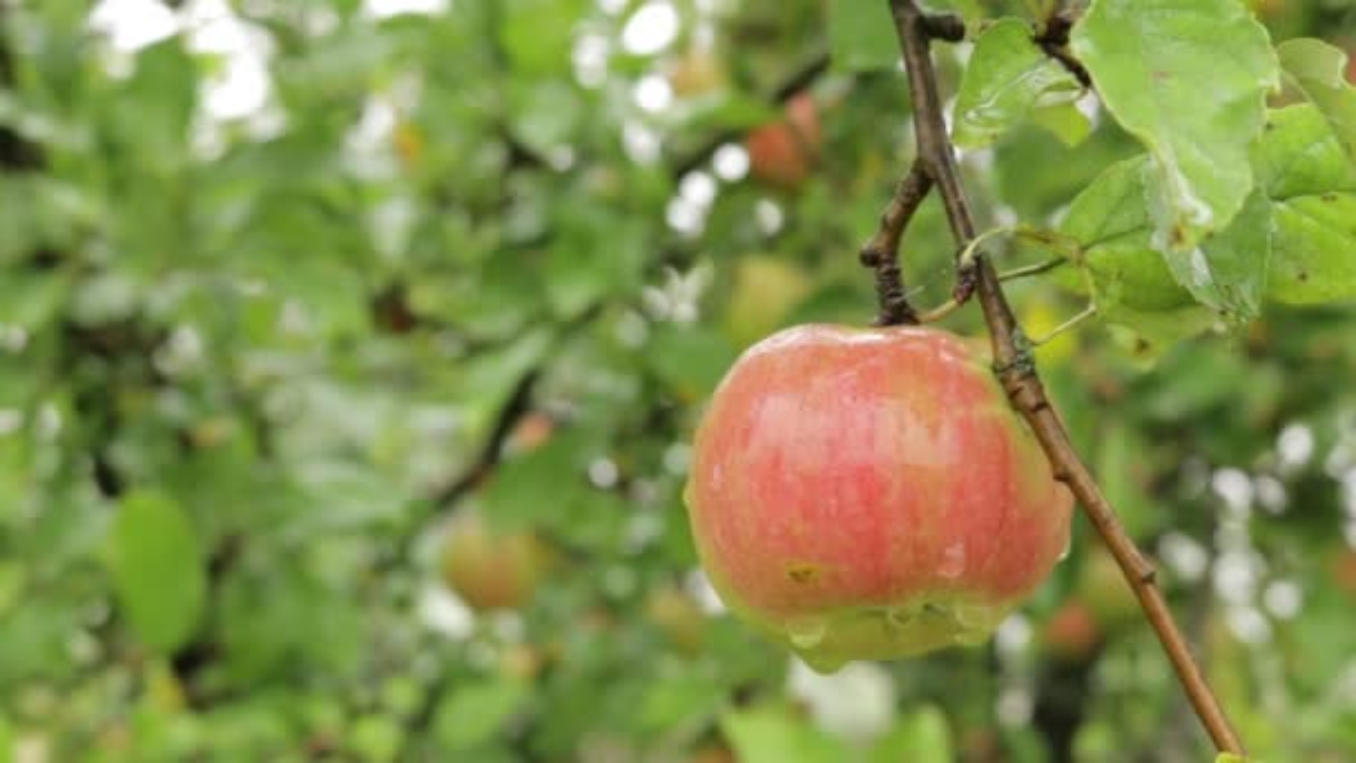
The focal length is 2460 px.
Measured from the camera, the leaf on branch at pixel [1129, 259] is 46.8 centimetres away.
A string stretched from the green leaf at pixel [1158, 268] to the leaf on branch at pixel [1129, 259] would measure 0.6 centimetres.
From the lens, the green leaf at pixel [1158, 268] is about 46.6 centimetres away.
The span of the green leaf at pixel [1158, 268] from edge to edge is 3.9 centimetres.
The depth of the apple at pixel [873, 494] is 46.6 centimetres.
